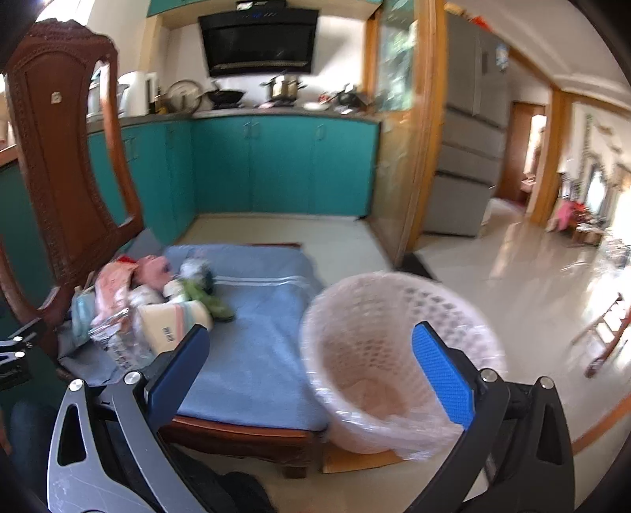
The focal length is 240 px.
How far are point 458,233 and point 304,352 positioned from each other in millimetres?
1937

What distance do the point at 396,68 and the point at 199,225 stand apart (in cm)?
170.3

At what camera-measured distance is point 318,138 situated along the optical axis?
4.858 ft

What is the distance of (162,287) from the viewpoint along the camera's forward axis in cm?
34.8

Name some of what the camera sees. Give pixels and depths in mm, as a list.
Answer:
- white plastic basket (394, 355): 434 mm
- grey fridge (469, 150): 1373 mm

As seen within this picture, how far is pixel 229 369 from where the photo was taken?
0.27 meters

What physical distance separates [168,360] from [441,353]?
0.11 meters

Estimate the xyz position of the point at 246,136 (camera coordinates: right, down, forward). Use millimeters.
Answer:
(-440, -798, 1431)

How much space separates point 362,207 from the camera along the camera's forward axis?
1775 mm

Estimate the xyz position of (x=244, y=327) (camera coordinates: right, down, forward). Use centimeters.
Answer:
(-10.0, 10.4, 33.5)

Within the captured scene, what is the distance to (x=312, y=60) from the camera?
1.49 metres

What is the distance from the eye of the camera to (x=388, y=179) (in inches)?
54.90

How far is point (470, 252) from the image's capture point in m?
1.58

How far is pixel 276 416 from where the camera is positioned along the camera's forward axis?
0.22 meters

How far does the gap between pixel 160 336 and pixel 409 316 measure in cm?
39.2

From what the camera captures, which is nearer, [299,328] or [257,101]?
[299,328]

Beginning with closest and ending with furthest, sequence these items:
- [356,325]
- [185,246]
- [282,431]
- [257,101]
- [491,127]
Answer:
[282,431] < [356,325] < [185,246] < [491,127] < [257,101]

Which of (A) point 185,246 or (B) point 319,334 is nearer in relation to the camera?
(B) point 319,334
